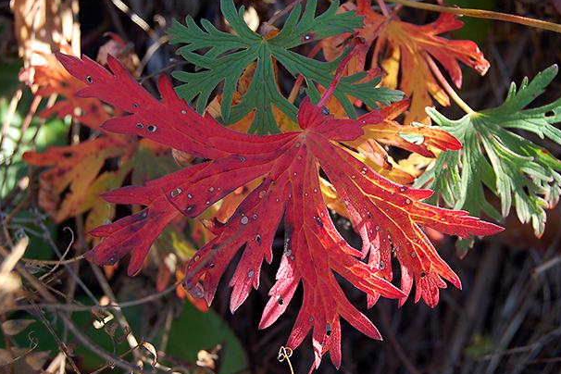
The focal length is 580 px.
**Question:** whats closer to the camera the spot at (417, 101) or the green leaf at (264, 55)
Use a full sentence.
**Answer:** Checking the spot at (417, 101) against the green leaf at (264, 55), the one with less depth is the green leaf at (264, 55).

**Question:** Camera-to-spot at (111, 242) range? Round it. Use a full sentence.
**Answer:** The photo places the spot at (111, 242) at a depth of 14 centimetres.

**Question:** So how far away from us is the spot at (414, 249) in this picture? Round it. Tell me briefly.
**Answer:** The spot at (414, 249) is at a depth of 15 centimetres.

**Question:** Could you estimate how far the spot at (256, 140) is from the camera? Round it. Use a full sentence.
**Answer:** The distance from the camera to the spot at (256, 140) is 14 centimetres.

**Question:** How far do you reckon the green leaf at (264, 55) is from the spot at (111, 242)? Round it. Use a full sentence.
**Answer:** The actual distance between the green leaf at (264, 55) and the spot at (111, 242) is close to 6 centimetres.

